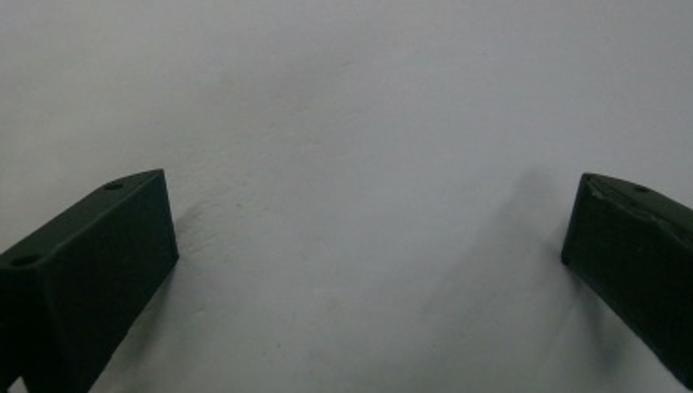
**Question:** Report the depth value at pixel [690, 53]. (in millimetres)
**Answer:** 128

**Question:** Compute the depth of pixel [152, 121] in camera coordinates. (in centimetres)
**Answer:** 11.0

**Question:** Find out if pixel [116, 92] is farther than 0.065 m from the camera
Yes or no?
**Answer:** Yes

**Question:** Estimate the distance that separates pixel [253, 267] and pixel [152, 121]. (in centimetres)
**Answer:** 5.2

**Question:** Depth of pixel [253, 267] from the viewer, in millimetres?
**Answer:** 94

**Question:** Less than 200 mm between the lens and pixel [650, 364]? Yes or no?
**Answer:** Yes

